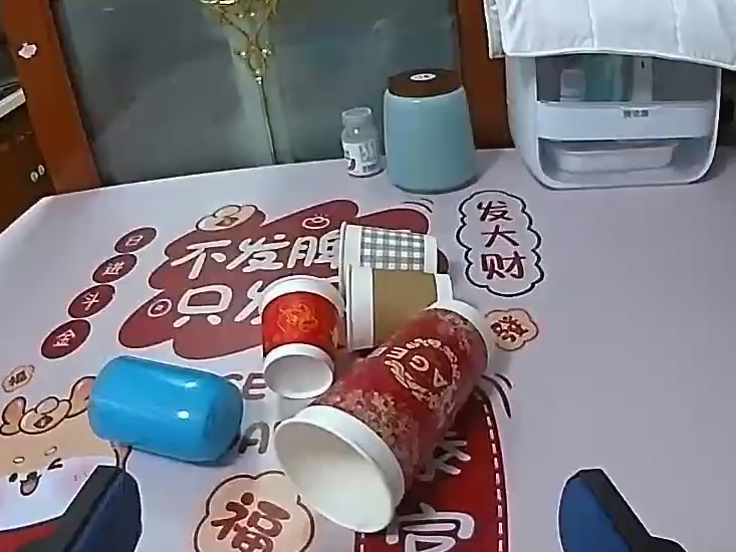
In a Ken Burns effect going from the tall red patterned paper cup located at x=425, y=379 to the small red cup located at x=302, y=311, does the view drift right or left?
Left
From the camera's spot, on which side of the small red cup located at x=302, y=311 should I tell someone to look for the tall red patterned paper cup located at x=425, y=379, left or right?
Right
